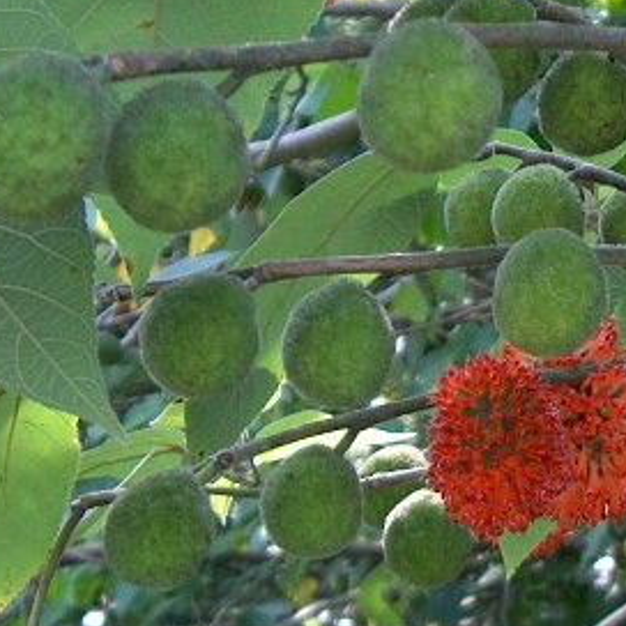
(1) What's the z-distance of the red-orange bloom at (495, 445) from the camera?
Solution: ~465 millimetres
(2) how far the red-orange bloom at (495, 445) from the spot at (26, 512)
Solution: ~76 millimetres
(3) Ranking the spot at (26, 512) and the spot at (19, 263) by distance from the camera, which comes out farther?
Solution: the spot at (26, 512)
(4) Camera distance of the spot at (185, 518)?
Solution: ~449 millimetres
